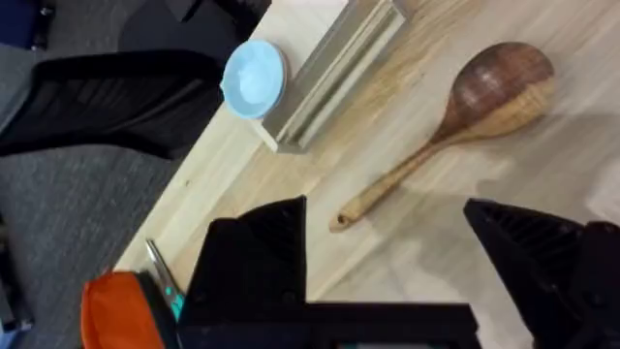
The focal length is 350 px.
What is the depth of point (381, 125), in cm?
35.7
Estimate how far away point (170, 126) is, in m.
1.072
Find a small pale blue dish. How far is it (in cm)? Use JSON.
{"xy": [255, 74], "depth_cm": 36.1}
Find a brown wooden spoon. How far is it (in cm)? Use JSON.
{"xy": [502, 86], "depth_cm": 28.9}
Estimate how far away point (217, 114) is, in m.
0.480
